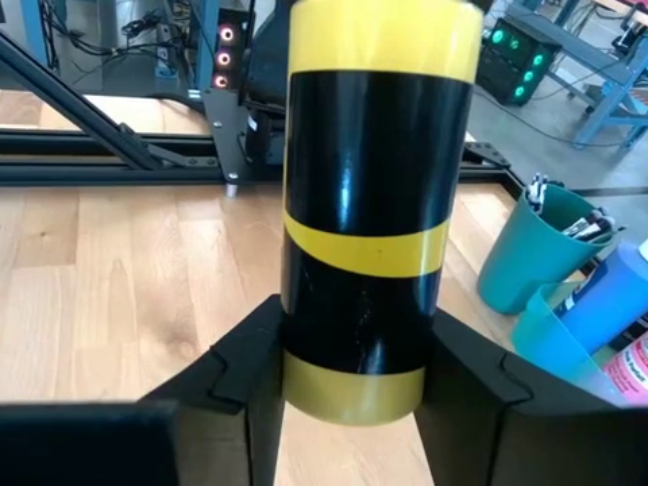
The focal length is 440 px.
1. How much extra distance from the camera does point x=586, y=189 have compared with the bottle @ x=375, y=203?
Approx. 2.572 metres.
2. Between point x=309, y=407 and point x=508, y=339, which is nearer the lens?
Point x=309, y=407.
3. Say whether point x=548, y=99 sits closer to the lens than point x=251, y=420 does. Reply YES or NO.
NO.
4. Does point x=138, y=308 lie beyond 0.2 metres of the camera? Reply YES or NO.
YES.
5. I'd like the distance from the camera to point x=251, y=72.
Approx. 0.418 metres.
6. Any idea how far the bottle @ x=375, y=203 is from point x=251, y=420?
Approx. 0.039 metres.
